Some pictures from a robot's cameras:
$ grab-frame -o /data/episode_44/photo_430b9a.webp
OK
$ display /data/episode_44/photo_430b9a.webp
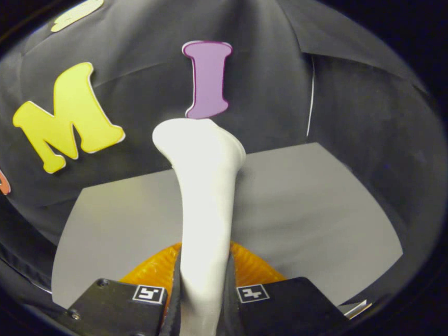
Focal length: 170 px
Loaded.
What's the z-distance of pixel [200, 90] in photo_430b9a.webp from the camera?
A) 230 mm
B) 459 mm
B) 459 mm
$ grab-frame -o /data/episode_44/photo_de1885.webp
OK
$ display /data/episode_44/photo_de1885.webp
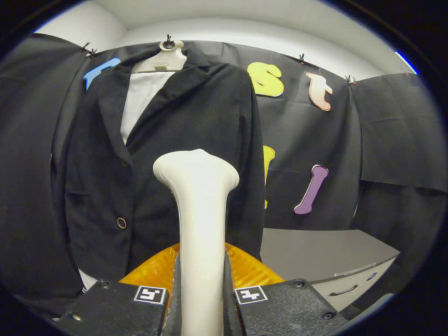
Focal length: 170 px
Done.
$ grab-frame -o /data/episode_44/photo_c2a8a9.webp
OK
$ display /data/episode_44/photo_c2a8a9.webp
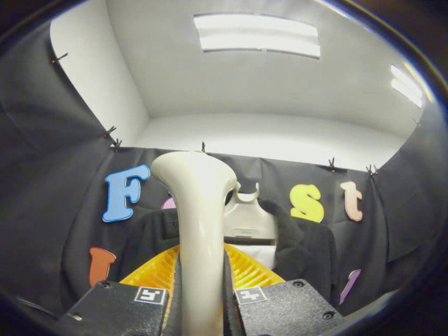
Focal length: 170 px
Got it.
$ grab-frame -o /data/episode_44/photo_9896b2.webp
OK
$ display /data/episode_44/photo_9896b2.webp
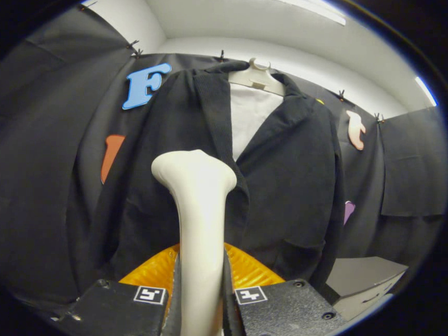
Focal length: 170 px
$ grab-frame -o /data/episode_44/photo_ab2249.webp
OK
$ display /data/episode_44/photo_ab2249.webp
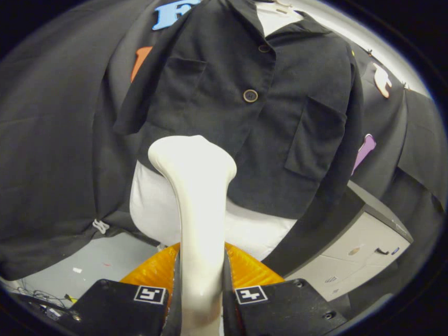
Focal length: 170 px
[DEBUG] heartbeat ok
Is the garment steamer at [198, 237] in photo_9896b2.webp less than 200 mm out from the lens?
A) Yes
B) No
A) Yes
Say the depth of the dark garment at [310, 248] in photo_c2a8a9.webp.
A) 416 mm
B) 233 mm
B) 233 mm
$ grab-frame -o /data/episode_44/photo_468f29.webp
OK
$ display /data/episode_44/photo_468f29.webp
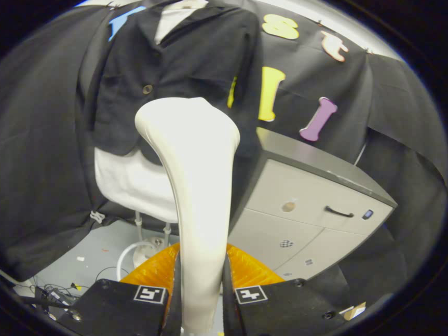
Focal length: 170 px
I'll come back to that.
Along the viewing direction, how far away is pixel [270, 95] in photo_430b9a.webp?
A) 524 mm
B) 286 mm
A) 524 mm
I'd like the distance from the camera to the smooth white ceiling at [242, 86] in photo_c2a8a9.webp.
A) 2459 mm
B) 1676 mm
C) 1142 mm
B) 1676 mm
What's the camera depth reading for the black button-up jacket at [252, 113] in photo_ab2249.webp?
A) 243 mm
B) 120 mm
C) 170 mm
A) 243 mm
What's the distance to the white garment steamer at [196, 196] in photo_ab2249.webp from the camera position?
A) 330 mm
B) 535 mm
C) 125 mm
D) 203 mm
C) 125 mm
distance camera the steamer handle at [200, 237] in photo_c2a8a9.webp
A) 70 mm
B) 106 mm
B) 106 mm
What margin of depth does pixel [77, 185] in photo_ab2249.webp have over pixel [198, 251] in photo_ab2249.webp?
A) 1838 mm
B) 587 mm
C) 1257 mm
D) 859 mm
B) 587 mm
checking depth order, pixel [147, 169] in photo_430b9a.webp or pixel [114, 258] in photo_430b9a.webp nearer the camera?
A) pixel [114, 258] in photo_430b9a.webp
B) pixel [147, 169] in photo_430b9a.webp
A) pixel [114, 258] in photo_430b9a.webp
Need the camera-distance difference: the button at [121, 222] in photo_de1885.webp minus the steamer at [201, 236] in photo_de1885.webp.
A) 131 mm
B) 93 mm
A) 131 mm
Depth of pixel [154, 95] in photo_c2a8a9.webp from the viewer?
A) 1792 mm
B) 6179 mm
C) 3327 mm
A) 1792 mm
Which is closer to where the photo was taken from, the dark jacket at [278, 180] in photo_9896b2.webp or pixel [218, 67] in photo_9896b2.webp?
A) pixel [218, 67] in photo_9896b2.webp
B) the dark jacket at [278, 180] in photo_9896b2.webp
B) the dark jacket at [278, 180] in photo_9896b2.webp
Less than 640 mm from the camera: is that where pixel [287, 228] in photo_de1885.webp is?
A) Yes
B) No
B) No
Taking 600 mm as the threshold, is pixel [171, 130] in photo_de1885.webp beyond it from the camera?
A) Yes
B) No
B) No
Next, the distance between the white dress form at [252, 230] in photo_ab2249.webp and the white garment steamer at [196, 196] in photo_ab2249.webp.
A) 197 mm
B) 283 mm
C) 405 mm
A) 197 mm
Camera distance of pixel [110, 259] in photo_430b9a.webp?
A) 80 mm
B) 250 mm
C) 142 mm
C) 142 mm
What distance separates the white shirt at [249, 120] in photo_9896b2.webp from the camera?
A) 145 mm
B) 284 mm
B) 284 mm
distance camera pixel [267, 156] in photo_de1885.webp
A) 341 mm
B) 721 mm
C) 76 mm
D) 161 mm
B) 721 mm
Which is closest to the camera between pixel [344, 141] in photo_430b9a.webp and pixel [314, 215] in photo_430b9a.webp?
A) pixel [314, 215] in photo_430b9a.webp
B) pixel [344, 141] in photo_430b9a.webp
A) pixel [314, 215] in photo_430b9a.webp
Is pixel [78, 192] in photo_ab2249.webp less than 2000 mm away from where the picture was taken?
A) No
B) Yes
B) Yes
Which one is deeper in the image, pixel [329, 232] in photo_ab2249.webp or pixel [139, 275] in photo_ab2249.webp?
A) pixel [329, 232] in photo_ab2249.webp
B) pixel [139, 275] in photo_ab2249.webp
A) pixel [329, 232] in photo_ab2249.webp
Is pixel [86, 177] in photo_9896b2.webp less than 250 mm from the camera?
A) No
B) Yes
A) No
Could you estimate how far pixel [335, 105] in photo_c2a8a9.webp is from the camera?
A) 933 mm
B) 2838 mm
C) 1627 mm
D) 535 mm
C) 1627 mm
